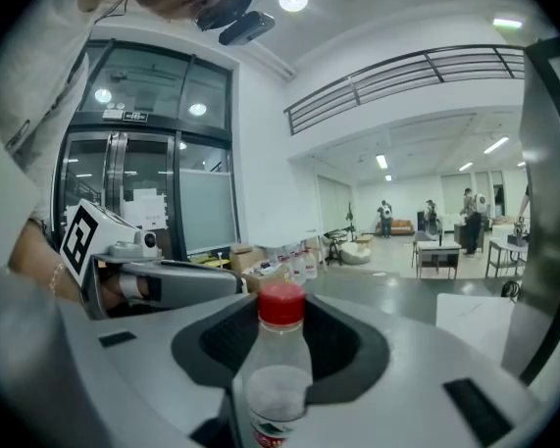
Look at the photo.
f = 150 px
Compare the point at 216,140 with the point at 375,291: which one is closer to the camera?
The point at 375,291.

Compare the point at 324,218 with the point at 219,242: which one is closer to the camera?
The point at 219,242.

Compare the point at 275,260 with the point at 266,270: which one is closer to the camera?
The point at 266,270.

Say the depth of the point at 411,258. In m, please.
3.03 metres.

